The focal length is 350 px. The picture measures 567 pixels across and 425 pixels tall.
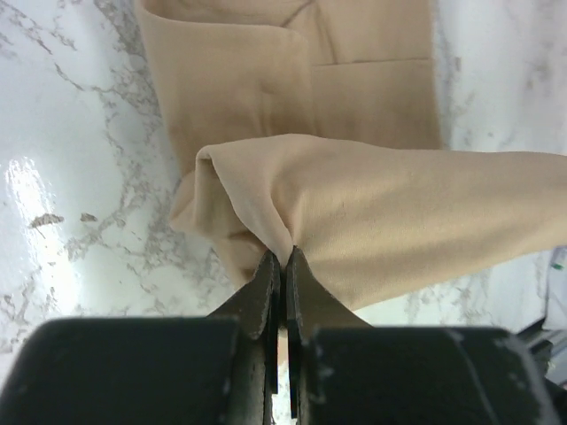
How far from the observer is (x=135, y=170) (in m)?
0.218

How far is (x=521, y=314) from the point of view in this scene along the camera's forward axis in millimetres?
514

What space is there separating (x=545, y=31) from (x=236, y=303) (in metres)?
0.471

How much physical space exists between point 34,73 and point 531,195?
27.1 cm

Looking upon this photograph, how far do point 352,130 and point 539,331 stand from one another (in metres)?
0.527

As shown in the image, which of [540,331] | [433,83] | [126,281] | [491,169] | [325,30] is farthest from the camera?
[540,331]

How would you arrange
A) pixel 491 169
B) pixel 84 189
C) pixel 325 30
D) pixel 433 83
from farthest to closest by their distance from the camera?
pixel 433 83 → pixel 325 30 → pixel 84 189 → pixel 491 169

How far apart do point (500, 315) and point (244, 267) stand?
0.469 m

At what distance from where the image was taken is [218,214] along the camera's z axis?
17.0 centimetres

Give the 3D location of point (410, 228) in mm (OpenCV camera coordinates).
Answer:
(60, 7, 171)

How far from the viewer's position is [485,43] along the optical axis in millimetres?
339

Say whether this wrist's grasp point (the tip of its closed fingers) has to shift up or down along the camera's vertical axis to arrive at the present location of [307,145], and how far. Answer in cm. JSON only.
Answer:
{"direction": "up", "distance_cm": 5.4}

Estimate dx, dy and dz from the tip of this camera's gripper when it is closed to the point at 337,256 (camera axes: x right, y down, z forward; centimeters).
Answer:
(2.5, 0.1, 1.2)

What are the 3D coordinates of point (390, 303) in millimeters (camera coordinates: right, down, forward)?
(107, 94, 365)

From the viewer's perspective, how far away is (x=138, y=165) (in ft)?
0.715

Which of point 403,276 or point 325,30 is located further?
point 325,30

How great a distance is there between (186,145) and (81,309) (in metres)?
0.126

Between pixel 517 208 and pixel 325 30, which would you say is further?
pixel 325 30

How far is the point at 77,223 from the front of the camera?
0.209m

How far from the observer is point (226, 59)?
0.714ft

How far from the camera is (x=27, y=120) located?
0.186 metres

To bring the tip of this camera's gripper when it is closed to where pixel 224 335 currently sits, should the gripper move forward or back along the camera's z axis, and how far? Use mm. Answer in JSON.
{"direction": "back", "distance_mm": 114}

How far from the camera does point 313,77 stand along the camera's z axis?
10.06 inches

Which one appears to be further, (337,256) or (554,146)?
(554,146)

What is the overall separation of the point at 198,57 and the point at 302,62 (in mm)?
74

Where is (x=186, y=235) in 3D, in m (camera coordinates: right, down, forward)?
(-0.072, 0.016, 0.244)

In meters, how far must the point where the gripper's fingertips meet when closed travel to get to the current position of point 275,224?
0.018
